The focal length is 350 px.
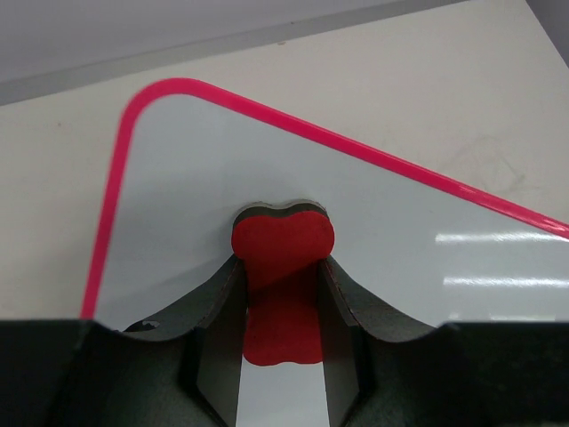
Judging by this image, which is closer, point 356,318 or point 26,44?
point 356,318

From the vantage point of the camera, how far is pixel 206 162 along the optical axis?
0.137 metres

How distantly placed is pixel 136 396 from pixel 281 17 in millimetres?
397

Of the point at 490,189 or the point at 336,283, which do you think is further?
the point at 490,189

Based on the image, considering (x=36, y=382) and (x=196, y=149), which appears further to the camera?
(x=196, y=149)

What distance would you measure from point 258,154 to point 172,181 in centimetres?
3.5

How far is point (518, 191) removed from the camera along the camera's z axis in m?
0.408

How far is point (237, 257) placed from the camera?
5.24 inches

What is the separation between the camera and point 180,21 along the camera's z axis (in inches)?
12.74

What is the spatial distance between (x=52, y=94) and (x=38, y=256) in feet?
0.464

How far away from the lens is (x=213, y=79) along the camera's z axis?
1.133 ft

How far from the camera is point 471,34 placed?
1.496 feet

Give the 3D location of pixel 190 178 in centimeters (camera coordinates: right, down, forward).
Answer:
(-3.8, -1.6, 13.7)

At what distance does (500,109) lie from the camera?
435 mm

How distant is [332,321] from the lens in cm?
10.2

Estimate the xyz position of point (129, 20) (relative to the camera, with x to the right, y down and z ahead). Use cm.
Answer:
(-14.0, -17.6, 30.6)

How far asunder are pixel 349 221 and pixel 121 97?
26.4 cm

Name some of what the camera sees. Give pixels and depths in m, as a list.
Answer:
- small red bone-shaped eraser [283, 236]: 0.132 m
